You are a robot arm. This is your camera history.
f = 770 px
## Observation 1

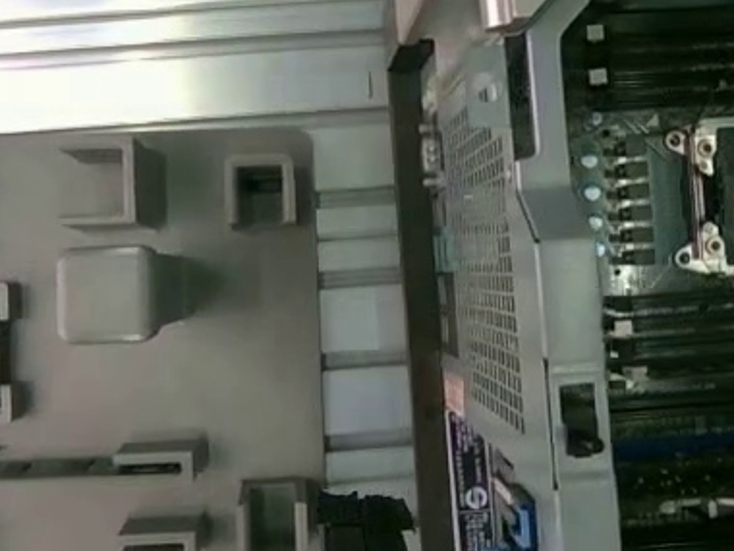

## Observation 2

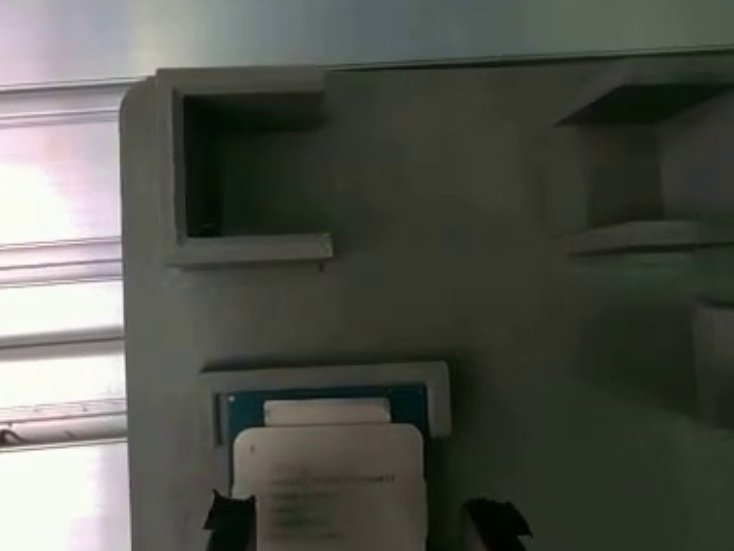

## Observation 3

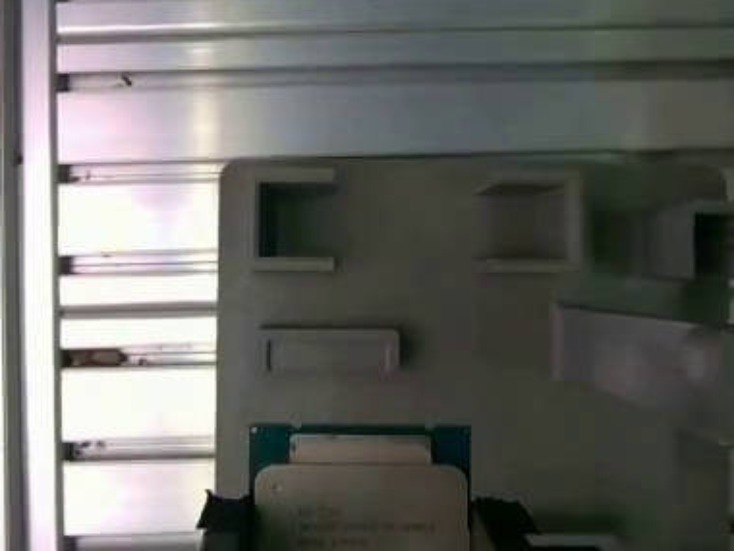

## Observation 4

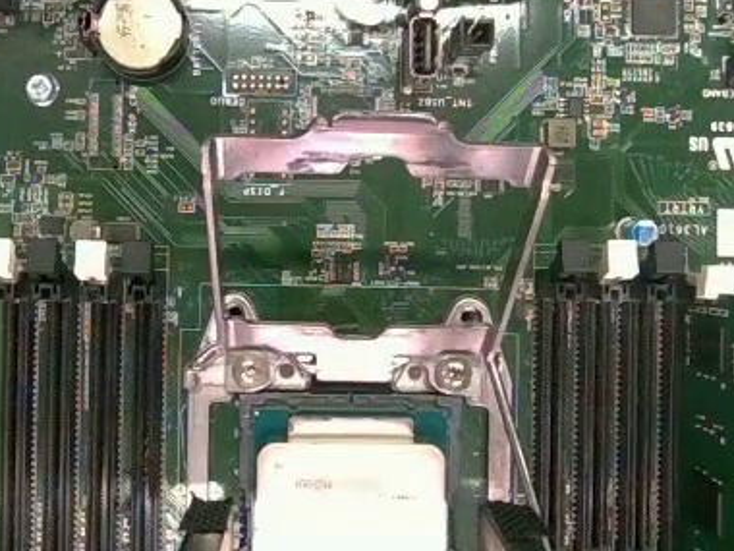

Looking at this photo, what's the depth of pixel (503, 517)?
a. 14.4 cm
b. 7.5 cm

a.

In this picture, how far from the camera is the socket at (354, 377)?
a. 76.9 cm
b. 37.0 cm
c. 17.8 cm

c.

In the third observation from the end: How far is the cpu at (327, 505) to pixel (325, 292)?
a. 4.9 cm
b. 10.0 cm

a.

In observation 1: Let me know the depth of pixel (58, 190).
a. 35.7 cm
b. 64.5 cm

a.

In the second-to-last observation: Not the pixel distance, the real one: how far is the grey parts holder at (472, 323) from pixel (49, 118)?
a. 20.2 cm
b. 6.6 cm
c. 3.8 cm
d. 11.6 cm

a.

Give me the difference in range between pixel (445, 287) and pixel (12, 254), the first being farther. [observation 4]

2.4 cm.

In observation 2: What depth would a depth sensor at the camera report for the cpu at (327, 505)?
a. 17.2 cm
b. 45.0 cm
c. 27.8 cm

a.

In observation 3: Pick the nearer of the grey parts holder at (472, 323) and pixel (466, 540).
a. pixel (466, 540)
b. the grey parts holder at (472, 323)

a.

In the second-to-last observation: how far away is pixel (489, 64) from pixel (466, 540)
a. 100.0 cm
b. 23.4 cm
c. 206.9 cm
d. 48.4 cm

b.

